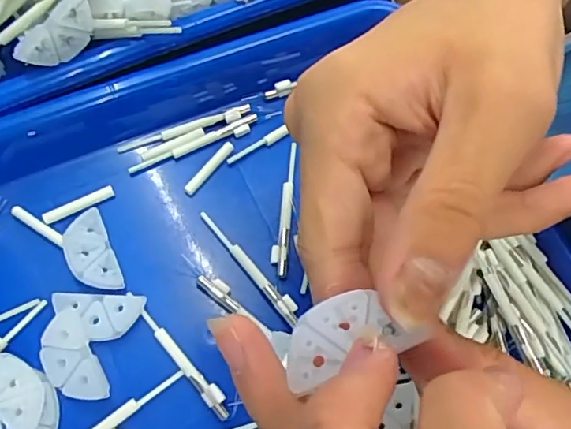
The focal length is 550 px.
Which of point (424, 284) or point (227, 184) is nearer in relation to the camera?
point (424, 284)

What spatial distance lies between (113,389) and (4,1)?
0.175m

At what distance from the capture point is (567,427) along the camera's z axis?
0.465ft

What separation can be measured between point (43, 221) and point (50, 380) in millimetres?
73

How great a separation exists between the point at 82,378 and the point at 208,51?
0.526ft

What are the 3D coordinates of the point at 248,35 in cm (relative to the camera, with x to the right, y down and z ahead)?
(-1.9, -9.1, 27.6)

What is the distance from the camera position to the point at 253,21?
279 millimetres

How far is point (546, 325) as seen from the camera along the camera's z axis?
0.245m

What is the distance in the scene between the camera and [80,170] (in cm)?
26.6

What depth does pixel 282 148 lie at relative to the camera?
11.09 inches

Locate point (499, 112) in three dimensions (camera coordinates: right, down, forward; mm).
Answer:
(54, -26, 138)

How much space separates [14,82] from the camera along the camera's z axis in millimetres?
246

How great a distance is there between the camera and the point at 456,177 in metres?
0.133

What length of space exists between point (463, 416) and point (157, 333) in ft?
0.528

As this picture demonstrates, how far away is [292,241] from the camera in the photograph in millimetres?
262

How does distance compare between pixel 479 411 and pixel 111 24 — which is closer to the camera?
pixel 479 411

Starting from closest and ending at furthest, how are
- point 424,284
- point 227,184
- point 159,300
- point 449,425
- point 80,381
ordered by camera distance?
point 449,425 < point 424,284 < point 80,381 < point 159,300 < point 227,184

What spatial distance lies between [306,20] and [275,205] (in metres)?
0.098

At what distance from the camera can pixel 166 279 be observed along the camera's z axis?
252 mm

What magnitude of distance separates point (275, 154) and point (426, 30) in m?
0.135

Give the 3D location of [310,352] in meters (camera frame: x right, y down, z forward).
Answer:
(0.006, 0.036, 0.142)

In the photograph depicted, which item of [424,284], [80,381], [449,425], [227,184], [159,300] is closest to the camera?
[449,425]

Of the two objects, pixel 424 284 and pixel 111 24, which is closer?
pixel 424 284
